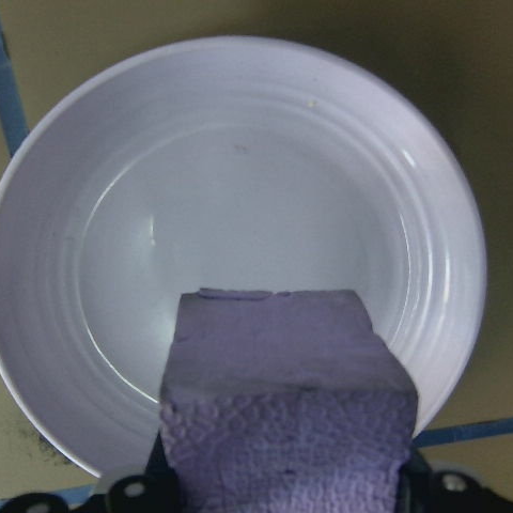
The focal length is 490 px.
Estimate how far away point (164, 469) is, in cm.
12.0
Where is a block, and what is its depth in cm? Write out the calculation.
Pixel: (289, 397)
Edge pixels: (160, 401), (417, 401)
Span in the image = 417 − 160 = 257 px
Actual span ≈ 5.9 cm
Distance from the camera = focal length × actual span ÷ span in the image = 490 × 5.9 ÷ 257 = 11.2 cm
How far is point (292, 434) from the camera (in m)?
0.11
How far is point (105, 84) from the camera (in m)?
0.17
